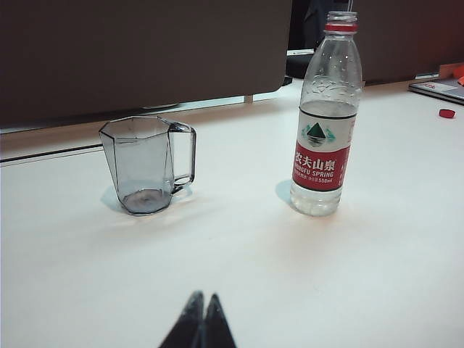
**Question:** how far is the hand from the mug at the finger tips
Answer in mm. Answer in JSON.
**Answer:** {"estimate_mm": 301}

